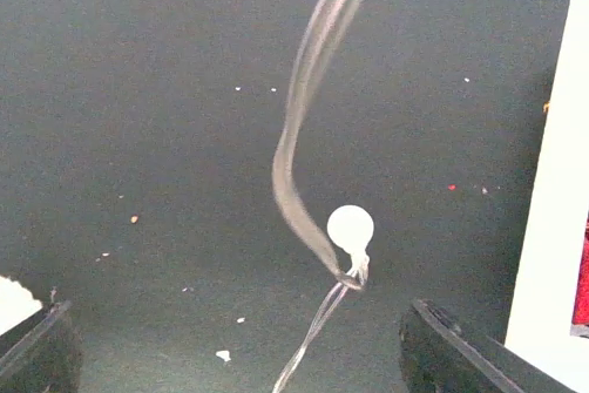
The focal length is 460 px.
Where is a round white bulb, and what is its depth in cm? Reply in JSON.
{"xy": [351, 223], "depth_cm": 23.5}
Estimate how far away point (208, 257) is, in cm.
23.7
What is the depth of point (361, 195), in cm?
23.9
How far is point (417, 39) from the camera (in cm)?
26.9
